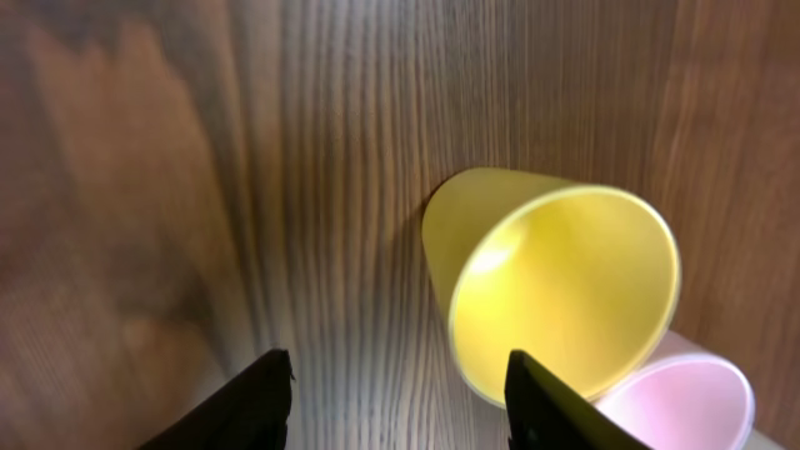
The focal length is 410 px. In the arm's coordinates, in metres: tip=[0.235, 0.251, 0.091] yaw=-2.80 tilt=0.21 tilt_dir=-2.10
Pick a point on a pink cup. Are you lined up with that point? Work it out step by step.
Pink cup: pixel (681, 404)
Where the gripper would land: (362, 227)
Gap right in the image ≈ 0.131 m
Gap up in the image ≈ -0.064 m
Image right, in the arm's axes = (cos(yaw), sin(yaw)) = (cos(-2.80), sin(-2.80)) = (-0.942, -0.335)
Image up, in the arm's axes = (-sin(yaw), cos(yaw)) = (0.335, -0.942)
Move = gap right * image right + gap up * image up = 0.131 * (-0.942, -0.335) + (-0.064) * (0.335, -0.942) = (-0.145, 0.016) m
Goal = tip + move = (0.235, 0.251) + (-0.145, 0.016) = (0.090, 0.267) m
Distance to move = sqrt((-0.145)^2 + 0.016^2) = 0.146 m
Lined up (within 0.02 m)? 0.146 >= 0.02, so no
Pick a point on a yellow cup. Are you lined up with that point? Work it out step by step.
Yellow cup: pixel (551, 249)
Where the gripper would land: (362, 227)
Gap right in the image ≈ 0.080 m
Gap up in the image ≈ -0.003 m
Image right, in the arm's axes = (cos(yaw), sin(yaw)) = (cos(-2.80), sin(-2.80)) = (-0.942, -0.335)
Image up, in the arm's axes = (-sin(yaw), cos(yaw)) = (0.335, -0.942)
Move = gap right * image right + gap up * image up = 0.080 * (-0.942, -0.335) + (-0.003) * (0.335, -0.942) = (-0.076, -0.024) m
Goal = tip + move = (0.235, 0.251) + (-0.076, -0.024) = (0.159, 0.227) m
Distance to move = sqrt((-0.076)^2 + (-0.024)^2) = 0.080 m
Lined up (within 0.02 m)? 0.080 >= 0.02, so no
